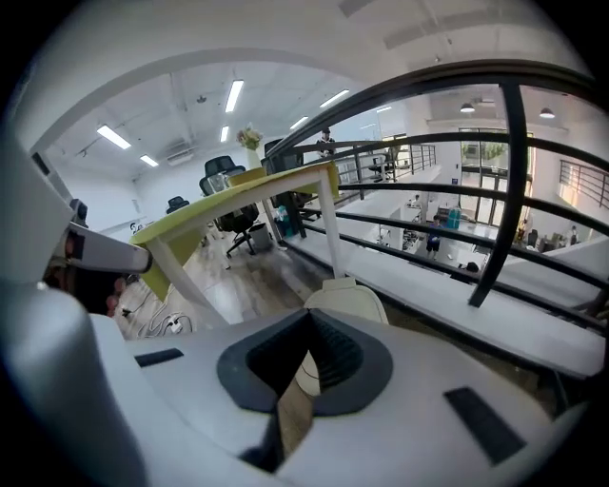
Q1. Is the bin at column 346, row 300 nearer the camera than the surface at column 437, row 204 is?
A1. Yes.

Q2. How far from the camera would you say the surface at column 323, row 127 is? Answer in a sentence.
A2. The photo places the surface at column 323, row 127 at a depth of 65.8cm.

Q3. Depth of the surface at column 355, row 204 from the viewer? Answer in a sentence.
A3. The camera sees the surface at column 355, row 204 at a depth of 210.4cm.

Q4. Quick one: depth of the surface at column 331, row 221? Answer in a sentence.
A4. The distance between the camera and the surface at column 331, row 221 comes out to 71.0cm.

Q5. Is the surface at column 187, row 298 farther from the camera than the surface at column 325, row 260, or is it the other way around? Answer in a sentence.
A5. In terms of distance to the camera, between the surface at column 187, row 298 and the surface at column 325, row 260 the larger belongs to the surface at column 325, row 260.

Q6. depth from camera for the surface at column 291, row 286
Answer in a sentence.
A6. Along the camera's viewing axis, the surface at column 291, row 286 is 103.8cm out.

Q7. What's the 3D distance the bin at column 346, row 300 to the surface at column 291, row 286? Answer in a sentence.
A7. Taking depth into account, the bin at column 346, row 300 and the surface at column 291, row 286 are 72.6cm apart.

